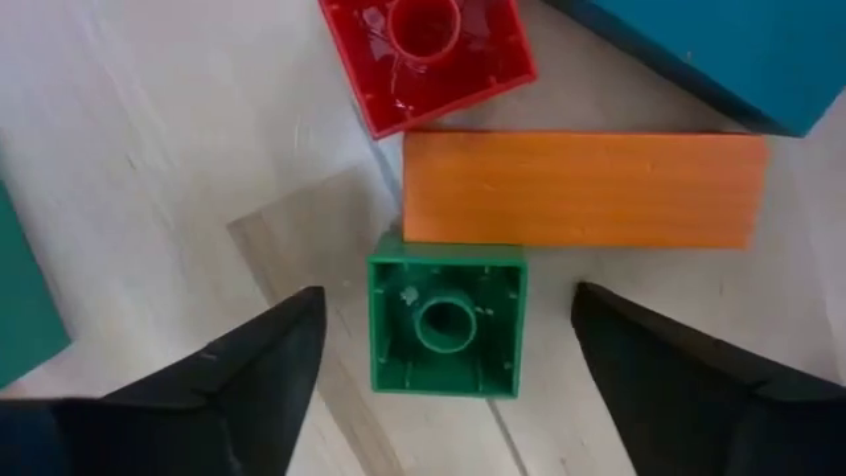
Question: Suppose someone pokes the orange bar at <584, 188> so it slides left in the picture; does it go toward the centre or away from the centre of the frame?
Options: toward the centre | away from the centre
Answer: toward the centre

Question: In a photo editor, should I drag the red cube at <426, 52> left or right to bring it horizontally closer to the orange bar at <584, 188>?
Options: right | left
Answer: right

